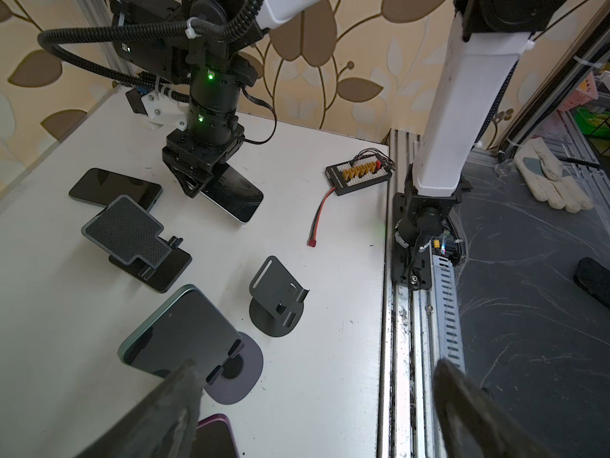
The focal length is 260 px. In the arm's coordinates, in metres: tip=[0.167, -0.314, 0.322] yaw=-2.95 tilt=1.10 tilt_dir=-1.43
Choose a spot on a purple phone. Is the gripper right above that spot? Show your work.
Purple phone: pixel (214, 436)
Spot straight below the gripper: (296, 409)
Offset right in the image ≈ -0.073 m
Offset up in the image ≈ -0.023 m
Image right, in the arm's axes = (cos(yaw), sin(yaw)) = (cos(-2.95), sin(-2.95)) = (-0.982, -0.190)
Image up, in the arm's axes = (-sin(yaw), cos(yaw)) = (0.190, -0.982)
Move = offset right × image right + offset up × image up = -0.073 × (-0.982, -0.190) + (-0.023) × (0.190, -0.982) = (0.067, 0.036) m
New position = tip + move = (0.167, -0.314) + (0.067, 0.036) = (0.234, -0.278) m
Length of the move = √(0.067² + 0.036²) = 0.076 m
Lined up (within 0.02 m)? 0.076 ≥ 0.02, so no
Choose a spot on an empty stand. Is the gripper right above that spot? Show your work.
Empty stand: pixel (275, 297)
Spot straight below the gripper: (296, 409)
Offset right in the image ≈ -0.036 m
Offset up in the image ≈ 0.115 m
Image right, in the arm's axes = (cos(yaw), sin(yaw)) = (cos(-2.95), sin(-2.95)) = (-0.982, -0.190)
Image up, in the arm's axes = (-sin(yaw), cos(yaw)) = (0.190, -0.982)
Move = offset right × image right + offset up × image up = -0.036 × (-0.982, -0.190) + 0.115 × (0.190, -0.982) = (0.057, -0.106) m
New position = tip + move = (0.167, -0.314) + (0.057, -0.106) = (0.224, -0.420) m
Length of the move = √(0.057² + (-0.106)²) = 0.120 m
Lined up (within 0.02 m)? 0.120 ≥ 0.02, so no
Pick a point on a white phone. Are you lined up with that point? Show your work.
White phone: pixel (235, 194)
Spot straight below the gripper: (296, 409)
Offset right in the image ≈ -0.119 m
Offset up in the image ≈ 0.279 m
Image right, in the arm's axes = (cos(yaw), sin(yaw)) = (cos(-2.95), sin(-2.95)) = (-0.982, -0.190)
Image up, in the arm's axes = (-sin(yaw), cos(yaw)) = (0.190, -0.982)
Move = offset right × image right + offset up × image up = -0.119 × (-0.982, -0.190) + 0.279 × (0.190, -0.982) = (0.170, -0.251) m
New position = tip + move = (0.167, -0.314) + (0.170, -0.251) = (0.337, -0.565) m
Length of the move = √(0.170² + (-0.251)²) = 0.303 m
Lined up (within 0.02 m)? 0.303 ≥ 0.02, so no
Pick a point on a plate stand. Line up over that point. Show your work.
Plate stand: pixel (132, 238)
Spot straight below the gripper: (296, 409)
Offset right in the image ≈ -0.233 m
Offset up in the image ≈ 0.178 m
Image right, in the arm's axes = (cos(yaw), sin(yaw)) = (cos(-2.95), sin(-2.95)) = (-0.982, -0.190)
Image up, in the arm's axes = (-sin(yaw), cos(yaw)) = (0.190, -0.982)
Move = offset right × image right + offset up × image up = -0.233 × (-0.982, -0.190) + 0.178 × (0.190, -0.982) = (0.263, -0.131) m
New position = tip + move = (0.167, -0.314) + (0.263, -0.131) = (0.430, -0.445) m
Length of the move = √(0.263² + (-0.131)²) = 0.294 m
Lined up already (within 0.02 m)? 0.294 ≥ 0.02, so no
